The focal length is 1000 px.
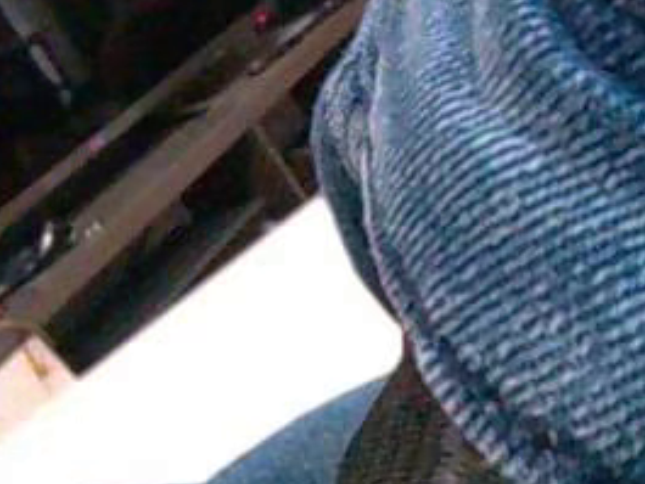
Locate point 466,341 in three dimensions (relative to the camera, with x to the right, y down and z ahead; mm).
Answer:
(8, 6, 58)

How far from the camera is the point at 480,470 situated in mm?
62

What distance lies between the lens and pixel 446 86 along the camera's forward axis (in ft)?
0.202

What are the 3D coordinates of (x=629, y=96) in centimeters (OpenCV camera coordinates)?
(1.7, -0.8, 5.4)

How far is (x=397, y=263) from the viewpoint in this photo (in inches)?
2.47

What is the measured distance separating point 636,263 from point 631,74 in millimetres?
11

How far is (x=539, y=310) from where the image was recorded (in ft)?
0.182

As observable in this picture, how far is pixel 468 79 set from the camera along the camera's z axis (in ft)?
0.200

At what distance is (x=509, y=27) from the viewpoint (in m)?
0.058

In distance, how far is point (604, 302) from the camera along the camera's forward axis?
0.054 m

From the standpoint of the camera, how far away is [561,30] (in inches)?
2.23

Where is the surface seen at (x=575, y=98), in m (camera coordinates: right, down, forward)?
(0.014, -0.008, 0.054)

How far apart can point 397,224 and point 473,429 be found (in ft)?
0.044

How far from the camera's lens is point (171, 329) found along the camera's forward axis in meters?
0.693
